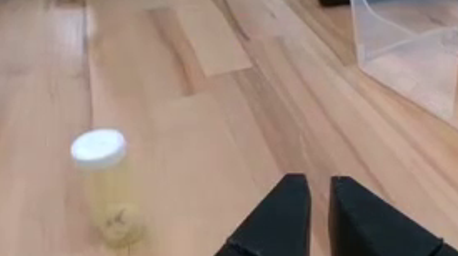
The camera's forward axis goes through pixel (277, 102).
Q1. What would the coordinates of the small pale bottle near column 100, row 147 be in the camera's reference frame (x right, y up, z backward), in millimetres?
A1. (-88, -23, -275)

